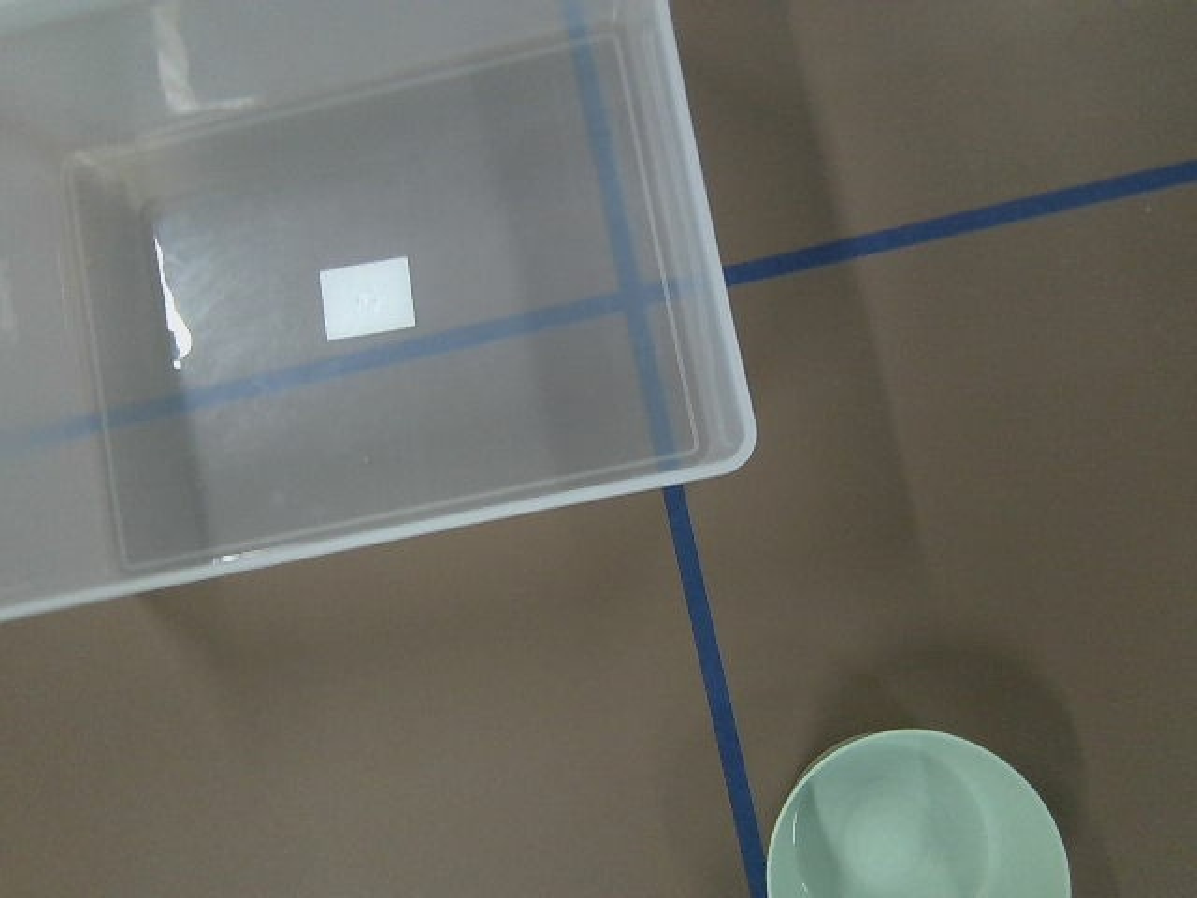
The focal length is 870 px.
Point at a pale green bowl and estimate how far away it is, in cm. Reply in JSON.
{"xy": [904, 812], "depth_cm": 38.8}
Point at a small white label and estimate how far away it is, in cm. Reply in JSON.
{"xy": [367, 298], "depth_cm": 42.7}
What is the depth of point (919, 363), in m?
0.40
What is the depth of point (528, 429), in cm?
41.5
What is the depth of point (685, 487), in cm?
40.7
